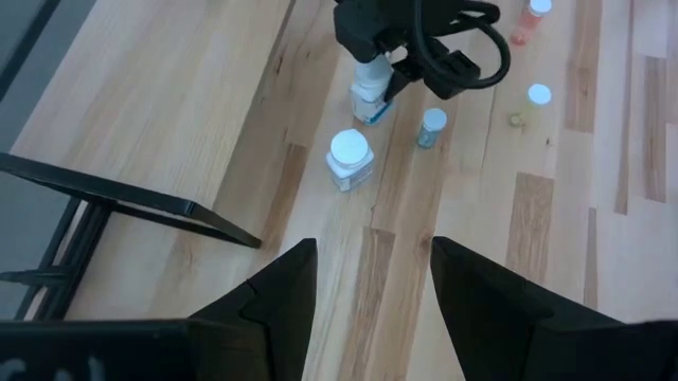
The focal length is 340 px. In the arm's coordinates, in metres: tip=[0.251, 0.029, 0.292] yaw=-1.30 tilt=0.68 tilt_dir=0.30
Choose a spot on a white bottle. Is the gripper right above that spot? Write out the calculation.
White bottle: at (350, 158)
Where the gripper would land: (358, 297)
Error right in the picture ≈ -0.007 m
Error up in the picture ≈ 0.135 m
Picture right, in the arm's axes = (cos(yaw), sin(yaw)) = (cos(-1.30), sin(-1.30)) = (0.267, -0.964)
Picture up, in the arm's axes = (-sin(yaw), cos(yaw)) = (0.964, 0.267)
Move = error right × picture right + error up × picture up = -0.007 × (0.267, -0.964) + 0.135 × (0.964, 0.267) = (0.128, 0.043) m
Goal = tip + move = (0.251, 0.029) + (0.128, 0.043) = (0.379, 0.072) m
Length of the move = √(0.128² + 0.043²) = 0.135 m
Lined up (within 0.02 m)? 0.135 ≥ 0.02, so no
